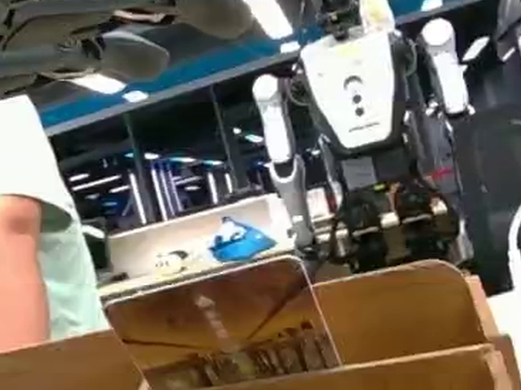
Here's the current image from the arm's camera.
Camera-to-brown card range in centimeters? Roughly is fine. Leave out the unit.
15
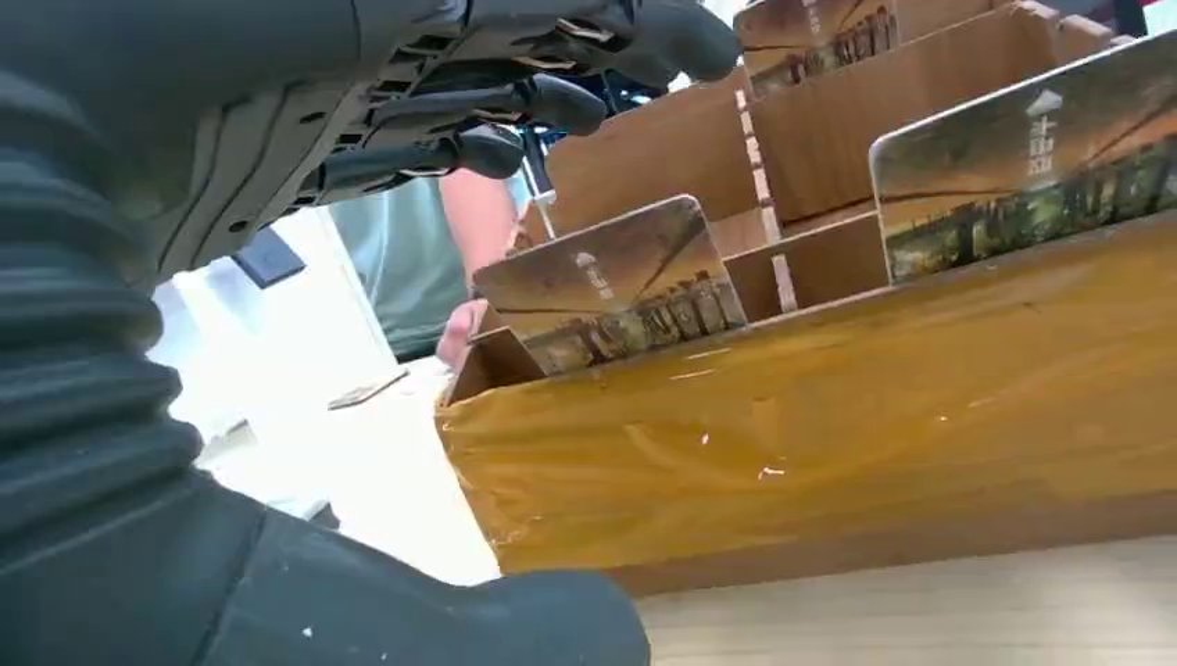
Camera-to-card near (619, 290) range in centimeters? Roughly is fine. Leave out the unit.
13
